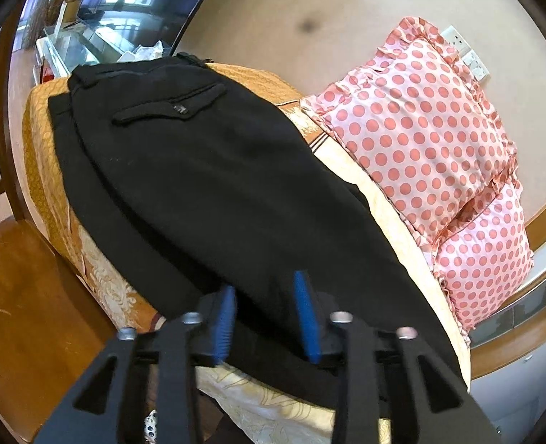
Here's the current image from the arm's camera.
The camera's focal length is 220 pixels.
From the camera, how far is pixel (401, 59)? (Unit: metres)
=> In this image, the depth of pixel (401, 59) is roughly 0.357 metres.
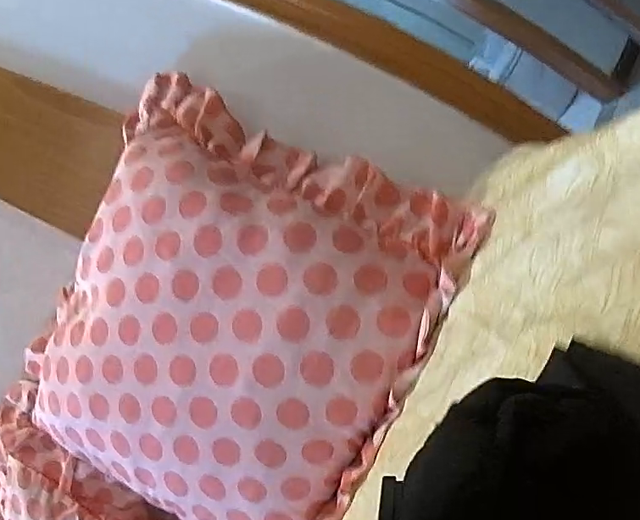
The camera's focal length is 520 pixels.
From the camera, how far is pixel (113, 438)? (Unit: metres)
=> In this image, the depth of pixel (113, 438) is roughly 0.472 metres.
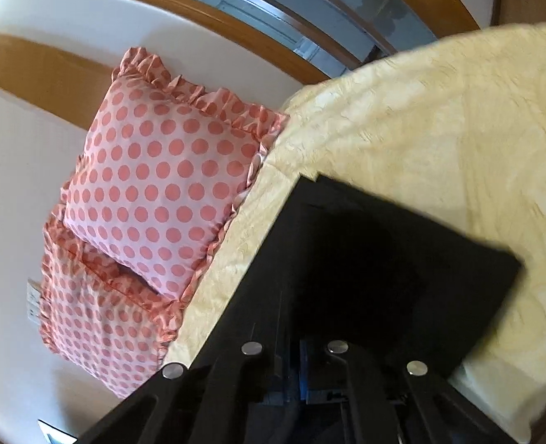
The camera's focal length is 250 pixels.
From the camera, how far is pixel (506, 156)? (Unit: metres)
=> In this image, the depth of pixel (506, 156) is roughly 0.074 metres.
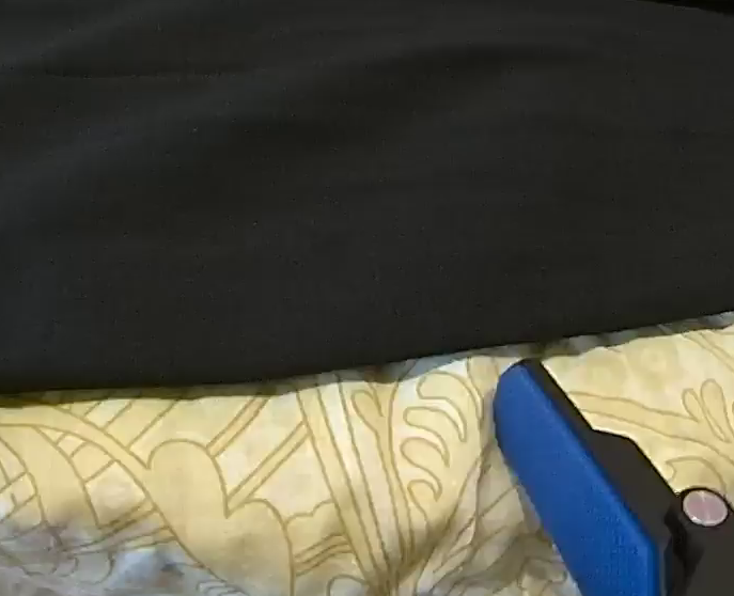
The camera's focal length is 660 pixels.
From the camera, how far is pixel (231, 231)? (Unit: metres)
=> In this image, the depth of pixel (231, 231) is roughly 0.136 metres.
